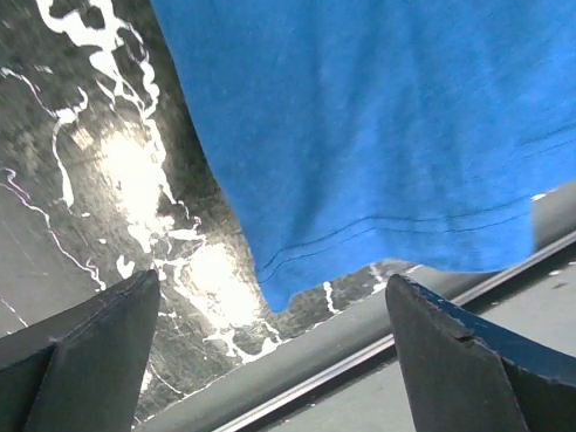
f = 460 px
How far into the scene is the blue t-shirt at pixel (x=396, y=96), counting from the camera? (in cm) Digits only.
17.6
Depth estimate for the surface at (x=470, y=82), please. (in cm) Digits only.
17.1
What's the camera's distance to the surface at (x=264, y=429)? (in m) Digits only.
0.254
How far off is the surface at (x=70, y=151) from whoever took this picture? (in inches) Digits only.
7.6
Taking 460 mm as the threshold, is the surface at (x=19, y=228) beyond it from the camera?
No.
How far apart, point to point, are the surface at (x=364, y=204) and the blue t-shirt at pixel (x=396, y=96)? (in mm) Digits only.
51
